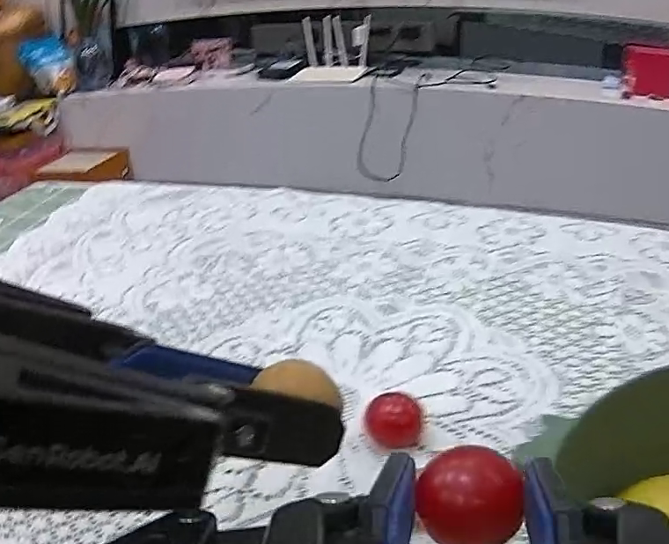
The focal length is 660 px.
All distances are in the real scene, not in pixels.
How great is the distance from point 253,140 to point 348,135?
29.7 cm

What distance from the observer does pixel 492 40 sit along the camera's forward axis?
1.79m

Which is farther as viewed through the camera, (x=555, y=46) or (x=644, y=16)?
(x=555, y=46)

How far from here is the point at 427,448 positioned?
34.5 centimetres

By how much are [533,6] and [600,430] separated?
1.69 m

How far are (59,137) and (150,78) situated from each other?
1.349 feet

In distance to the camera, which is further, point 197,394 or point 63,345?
point 63,345

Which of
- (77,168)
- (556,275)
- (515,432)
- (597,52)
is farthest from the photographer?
(77,168)

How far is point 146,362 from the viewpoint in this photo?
186mm

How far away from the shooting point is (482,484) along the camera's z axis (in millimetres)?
141

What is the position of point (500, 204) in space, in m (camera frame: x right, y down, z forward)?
(0.428, -0.178, 1.679)

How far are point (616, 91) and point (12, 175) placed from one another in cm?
191.1

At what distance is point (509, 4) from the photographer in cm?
168.7

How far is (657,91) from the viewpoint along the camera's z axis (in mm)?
1497

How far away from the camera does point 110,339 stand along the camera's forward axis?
0.19 metres

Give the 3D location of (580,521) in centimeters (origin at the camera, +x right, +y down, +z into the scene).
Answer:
(4.0, 4.2, 9.9)

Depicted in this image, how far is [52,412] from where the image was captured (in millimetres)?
97

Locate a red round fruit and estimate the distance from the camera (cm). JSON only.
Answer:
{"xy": [471, 497], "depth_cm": 14.0}
